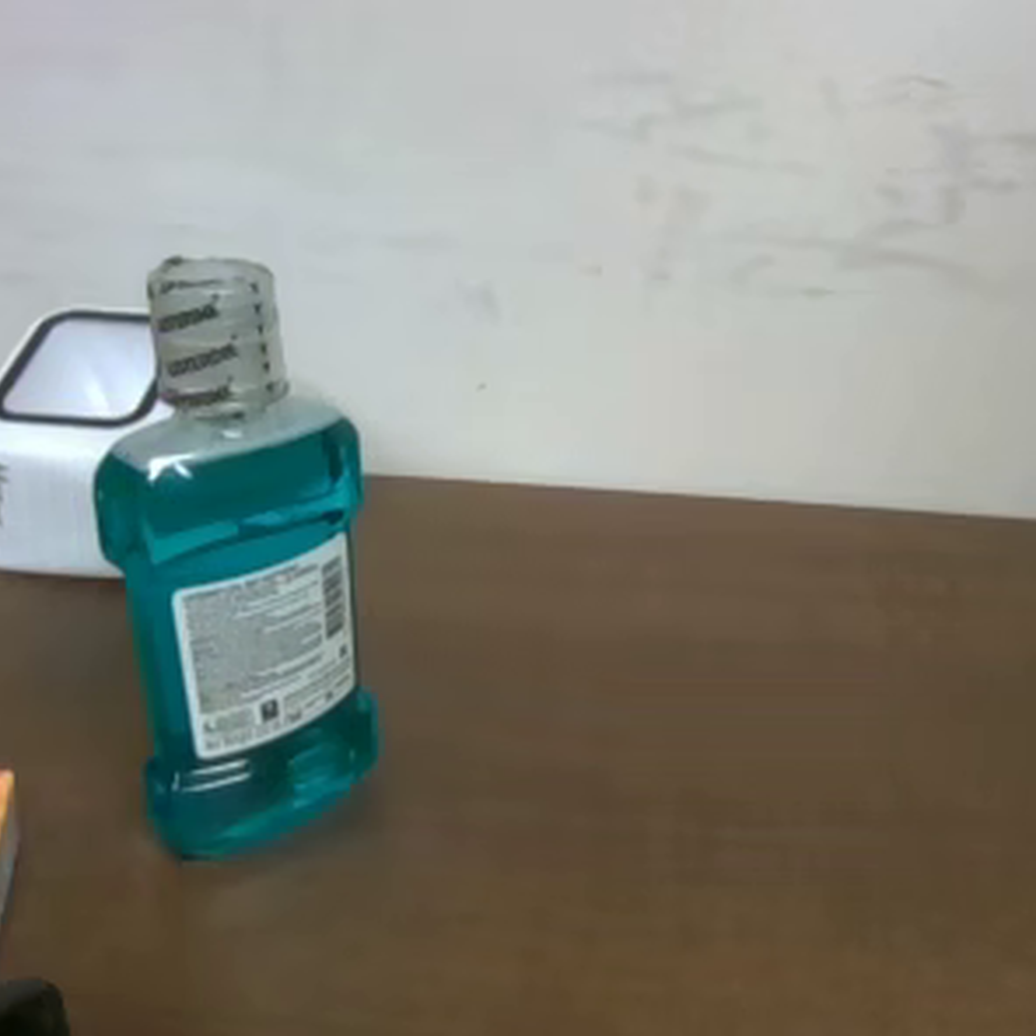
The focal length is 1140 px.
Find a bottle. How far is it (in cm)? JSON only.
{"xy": [229, 488], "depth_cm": 30.5}
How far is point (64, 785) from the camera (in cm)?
38.3
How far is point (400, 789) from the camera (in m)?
0.391
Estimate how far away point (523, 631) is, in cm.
49.2
